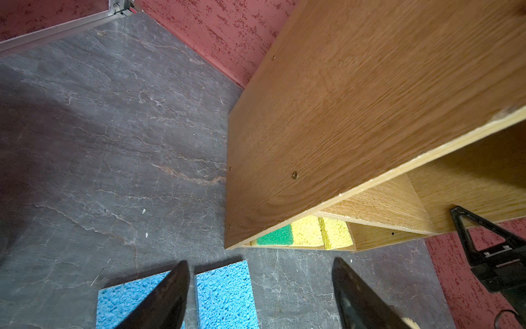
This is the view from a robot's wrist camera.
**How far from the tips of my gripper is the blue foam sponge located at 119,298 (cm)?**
18.1 cm

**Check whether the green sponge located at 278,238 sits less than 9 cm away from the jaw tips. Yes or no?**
no

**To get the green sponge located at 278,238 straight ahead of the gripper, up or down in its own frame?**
down

